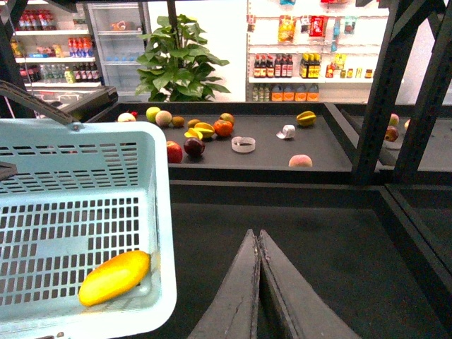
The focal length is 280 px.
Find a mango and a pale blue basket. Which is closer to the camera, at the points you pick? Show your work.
Mango: pixel (121, 272), depth ≈ 45.6 cm
Pale blue basket: pixel (87, 198), depth ≈ 54.7 cm
Compare the depths: 45.6 < 54.7
Closer to the camera: mango
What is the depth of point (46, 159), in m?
0.44
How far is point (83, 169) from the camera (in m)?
0.48
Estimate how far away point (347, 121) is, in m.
1.24
